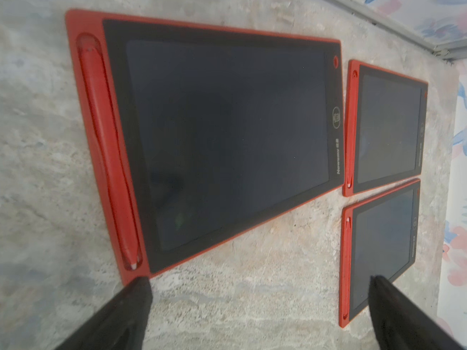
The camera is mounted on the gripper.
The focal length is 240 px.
<question>For someone behind the camera facing the same way, is the writing tablet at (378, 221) on their right-hand side?</question>
<answer>yes</answer>
<question>Which has fewer pixel columns between it and the image's right edge: the writing tablet or the red stylus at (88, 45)?</question>
<answer>the writing tablet</answer>
<question>If the robot must leave behind whichever item appears nearer the top of the photo, which of the red stylus or the writing tablet does it take?</question>
<answer>the writing tablet</answer>
<question>Swinging the camera left or right would put the red stylus farther from the centre of view. Which is it?</question>
<answer>right</answer>
<question>With image rows numbered from the top starting at zero, is the row number of the writing tablet smaller than that of the red stylus?</question>
<answer>no</answer>
